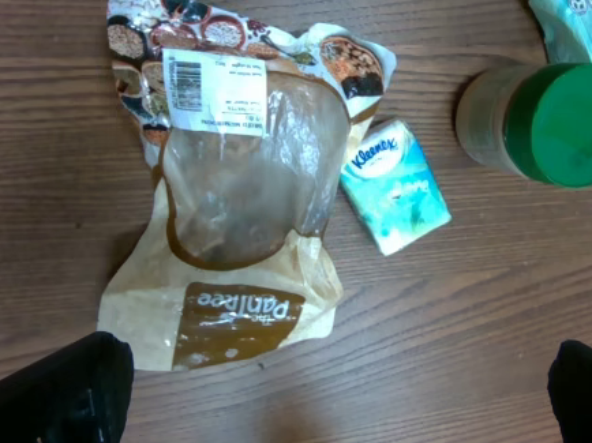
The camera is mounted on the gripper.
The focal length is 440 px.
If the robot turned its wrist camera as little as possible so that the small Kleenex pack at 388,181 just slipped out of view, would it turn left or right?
left
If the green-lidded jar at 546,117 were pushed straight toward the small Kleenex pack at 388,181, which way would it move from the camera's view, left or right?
left
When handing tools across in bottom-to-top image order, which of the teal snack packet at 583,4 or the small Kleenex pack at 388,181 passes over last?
the teal snack packet
